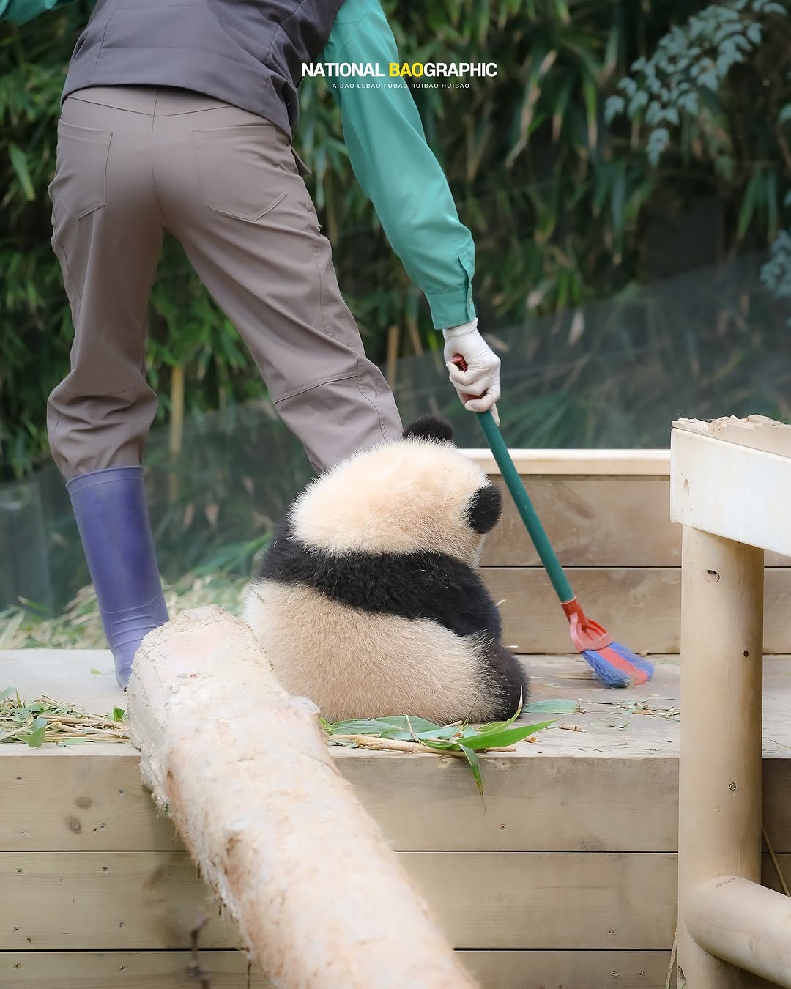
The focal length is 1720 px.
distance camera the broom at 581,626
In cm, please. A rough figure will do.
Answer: about 307cm
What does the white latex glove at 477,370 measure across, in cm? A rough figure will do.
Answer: about 9cm
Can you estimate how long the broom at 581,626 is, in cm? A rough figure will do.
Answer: about 65cm
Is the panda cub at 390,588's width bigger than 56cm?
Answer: no
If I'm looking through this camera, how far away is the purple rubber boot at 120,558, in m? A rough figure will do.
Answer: about 2.88m
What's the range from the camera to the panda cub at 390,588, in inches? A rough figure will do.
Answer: about 102in
